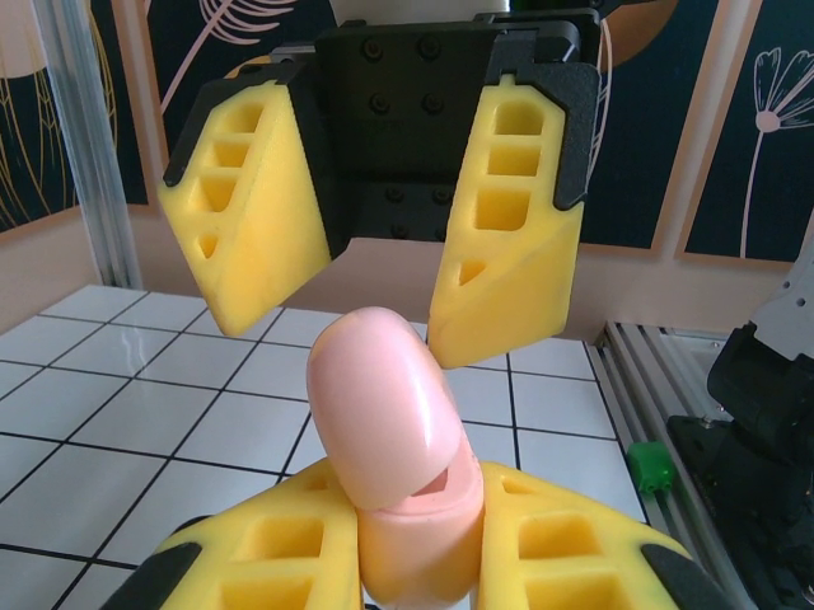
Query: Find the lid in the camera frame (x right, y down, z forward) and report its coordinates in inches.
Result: (-0.1, 0.5, 2.7)
